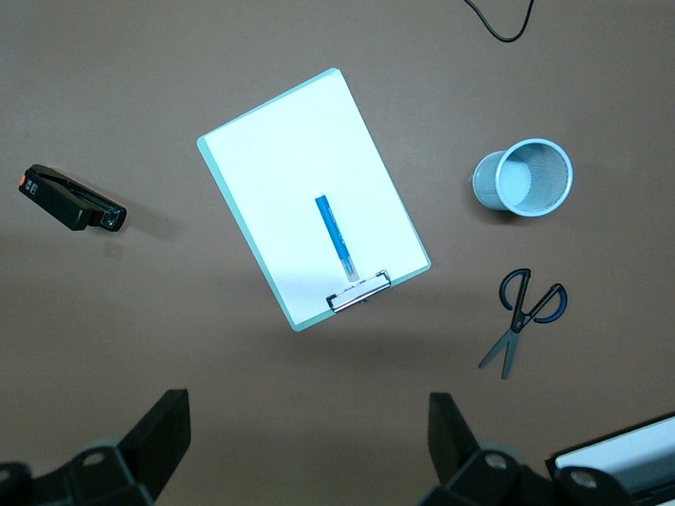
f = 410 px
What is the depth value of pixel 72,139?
Roughly 579 millimetres from the viewpoint.
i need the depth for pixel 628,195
About 562 millimetres.
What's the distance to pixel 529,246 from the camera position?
Close to 574 millimetres.
